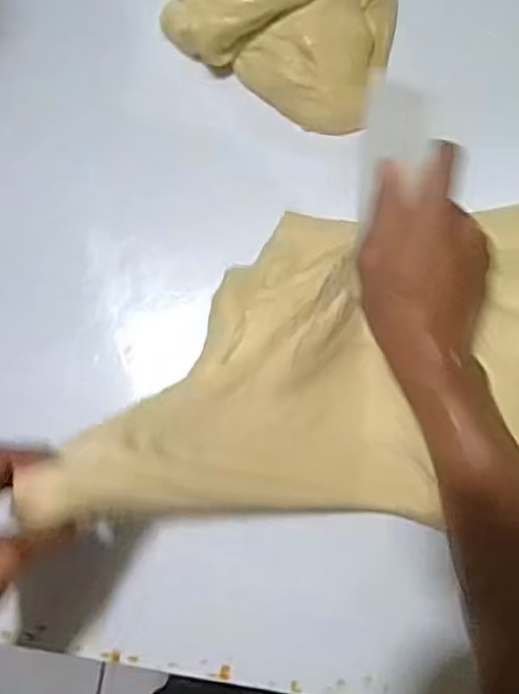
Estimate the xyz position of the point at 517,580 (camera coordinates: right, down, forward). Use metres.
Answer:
(0.137, 0.124, 0.380)

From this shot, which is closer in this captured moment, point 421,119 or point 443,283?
point 443,283

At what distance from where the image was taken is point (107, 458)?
47.8cm

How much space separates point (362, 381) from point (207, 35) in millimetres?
306

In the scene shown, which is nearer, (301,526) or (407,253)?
(407,253)

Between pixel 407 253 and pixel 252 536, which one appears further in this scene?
pixel 252 536

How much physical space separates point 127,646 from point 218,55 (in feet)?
1.607

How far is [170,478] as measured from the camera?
497 millimetres

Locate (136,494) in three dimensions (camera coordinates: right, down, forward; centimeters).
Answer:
(-8.0, 9.6, 48.3)

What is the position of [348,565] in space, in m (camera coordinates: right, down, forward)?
(0.075, 0.182, 0.607)

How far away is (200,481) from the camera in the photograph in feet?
1.661

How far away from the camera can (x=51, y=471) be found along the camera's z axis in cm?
46.0

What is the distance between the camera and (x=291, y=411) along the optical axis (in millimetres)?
536

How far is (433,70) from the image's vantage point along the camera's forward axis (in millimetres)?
707

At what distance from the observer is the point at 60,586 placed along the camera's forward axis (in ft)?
1.992

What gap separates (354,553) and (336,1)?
46.0cm

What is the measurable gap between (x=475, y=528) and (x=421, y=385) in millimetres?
84

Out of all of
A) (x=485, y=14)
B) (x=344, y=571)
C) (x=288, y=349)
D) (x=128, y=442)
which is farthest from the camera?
(x=485, y=14)

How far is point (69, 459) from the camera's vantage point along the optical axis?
0.470 meters

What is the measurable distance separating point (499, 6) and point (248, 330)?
16.92 inches

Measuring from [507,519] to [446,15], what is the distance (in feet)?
1.694

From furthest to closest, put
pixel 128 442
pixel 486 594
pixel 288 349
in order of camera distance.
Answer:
pixel 288 349
pixel 128 442
pixel 486 594

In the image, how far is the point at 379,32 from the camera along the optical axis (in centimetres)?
61.8
